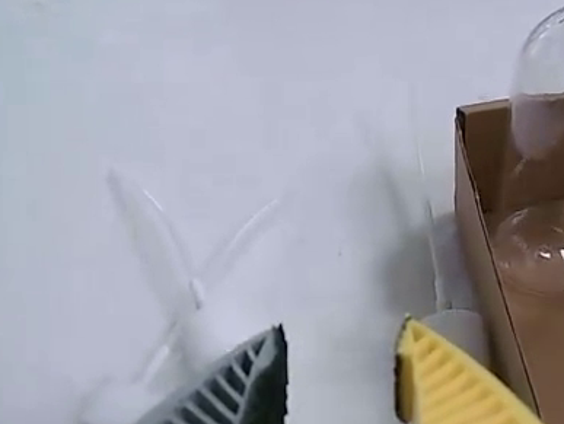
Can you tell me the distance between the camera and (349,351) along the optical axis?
0.225 metres

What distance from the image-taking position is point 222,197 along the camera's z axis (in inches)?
11.11

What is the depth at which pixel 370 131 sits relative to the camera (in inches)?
11.53

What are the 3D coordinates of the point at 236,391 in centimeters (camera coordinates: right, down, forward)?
(-0.7, 3.0, 10.9)

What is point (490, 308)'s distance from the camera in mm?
200

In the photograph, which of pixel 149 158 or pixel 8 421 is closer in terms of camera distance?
pixel 8 421

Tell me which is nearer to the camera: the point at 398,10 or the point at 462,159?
the point at 462,159

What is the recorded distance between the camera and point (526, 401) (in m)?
0.167

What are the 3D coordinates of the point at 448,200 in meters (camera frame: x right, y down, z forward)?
(0.067, -0.005, 0.261)

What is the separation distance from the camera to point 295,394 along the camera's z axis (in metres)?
0.219

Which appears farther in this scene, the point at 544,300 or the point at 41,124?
the point at 41,124

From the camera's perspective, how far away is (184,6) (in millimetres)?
382

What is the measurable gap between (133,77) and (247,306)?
0.520 feet

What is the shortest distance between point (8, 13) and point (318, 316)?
29.0cm

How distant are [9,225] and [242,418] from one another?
222 millimetres

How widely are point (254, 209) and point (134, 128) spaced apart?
84 millimetres

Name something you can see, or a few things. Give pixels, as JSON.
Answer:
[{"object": "box wall", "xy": [493, 254]}]

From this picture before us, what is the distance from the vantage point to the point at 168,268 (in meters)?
0.263
